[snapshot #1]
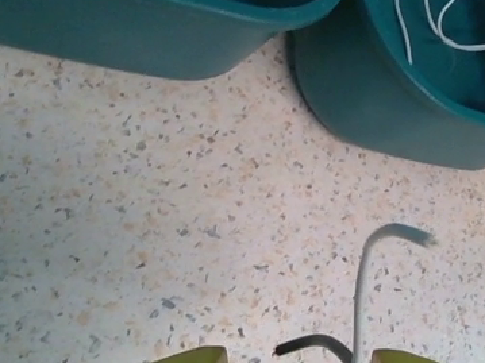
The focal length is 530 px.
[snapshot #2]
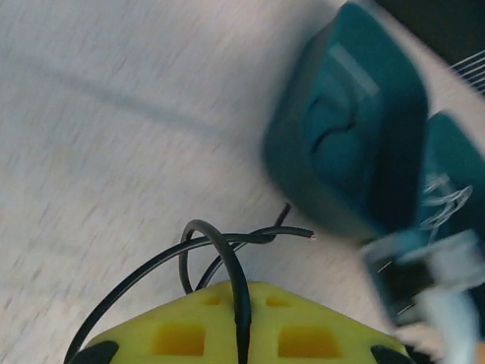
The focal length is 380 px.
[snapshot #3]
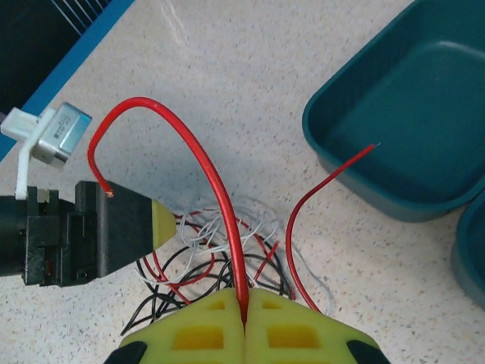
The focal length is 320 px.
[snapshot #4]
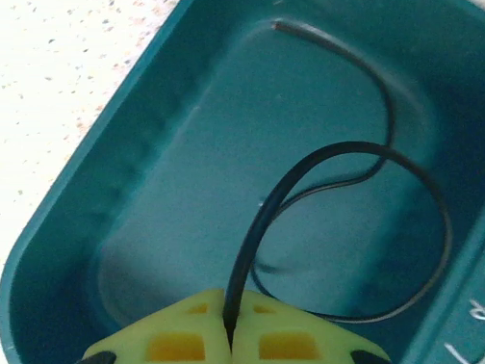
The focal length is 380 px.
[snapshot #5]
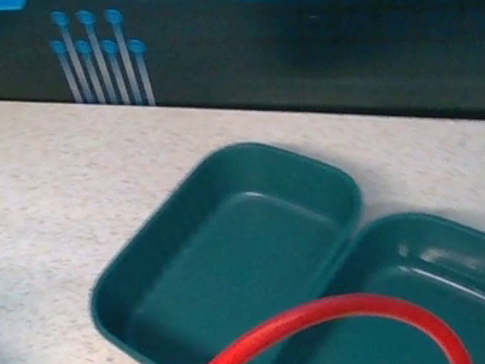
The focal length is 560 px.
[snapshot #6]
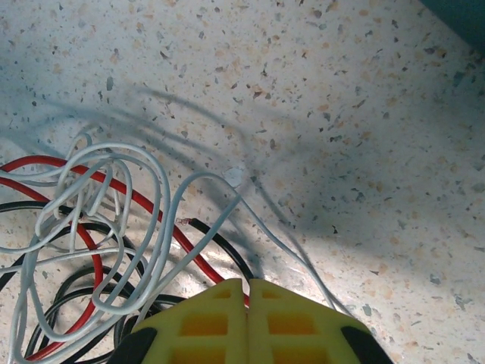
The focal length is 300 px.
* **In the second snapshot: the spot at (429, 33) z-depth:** 24 inches.
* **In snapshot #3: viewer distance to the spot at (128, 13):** 24 inches.
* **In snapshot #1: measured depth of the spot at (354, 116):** 9 inches.
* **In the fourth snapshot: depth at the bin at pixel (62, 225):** 7 inches.
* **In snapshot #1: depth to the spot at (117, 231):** 7 inches.
